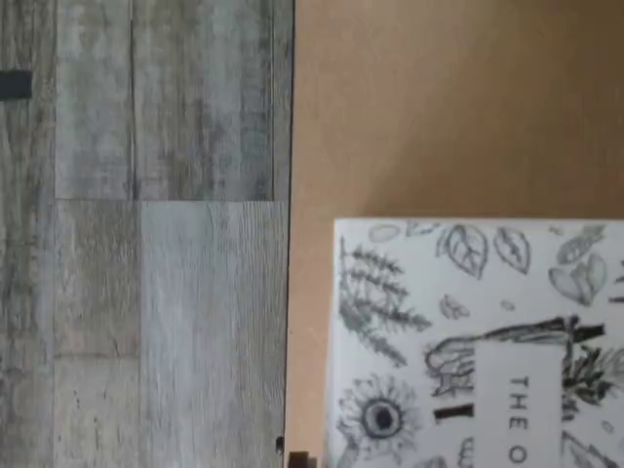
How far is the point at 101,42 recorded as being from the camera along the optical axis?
0.36 metres

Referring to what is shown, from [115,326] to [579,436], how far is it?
0.31m

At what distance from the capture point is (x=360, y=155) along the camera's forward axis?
28.6 centimetres

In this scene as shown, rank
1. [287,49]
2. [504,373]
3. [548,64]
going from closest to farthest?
[504,373], [548,64], [287,49]

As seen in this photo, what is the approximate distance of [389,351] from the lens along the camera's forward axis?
4.07 inches

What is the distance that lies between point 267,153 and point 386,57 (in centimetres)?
10.6

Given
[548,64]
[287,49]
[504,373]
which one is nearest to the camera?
[504,373]

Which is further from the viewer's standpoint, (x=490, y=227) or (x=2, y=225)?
(x=2, y=225)

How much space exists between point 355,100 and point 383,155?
0.03 metres

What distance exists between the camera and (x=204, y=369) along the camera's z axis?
362mm

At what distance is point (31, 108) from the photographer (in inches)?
14.37

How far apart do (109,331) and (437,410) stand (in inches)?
11.90

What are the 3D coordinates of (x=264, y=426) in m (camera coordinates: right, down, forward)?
(-0.034, 0.111, 0.361)

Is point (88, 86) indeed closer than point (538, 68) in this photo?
No

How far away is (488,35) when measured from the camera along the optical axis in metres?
0.28

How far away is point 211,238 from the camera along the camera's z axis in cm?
36.2

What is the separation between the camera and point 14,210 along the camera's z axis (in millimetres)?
365

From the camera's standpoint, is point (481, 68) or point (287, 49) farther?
point (287, 49)

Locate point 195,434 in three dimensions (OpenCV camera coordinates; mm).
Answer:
(-76, 116, 362)

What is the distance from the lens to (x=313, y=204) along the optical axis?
287 mm

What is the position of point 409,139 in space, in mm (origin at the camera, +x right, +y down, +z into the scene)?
(43, -51, 285)

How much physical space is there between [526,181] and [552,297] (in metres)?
0.20

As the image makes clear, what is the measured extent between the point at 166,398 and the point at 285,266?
0.11 metres
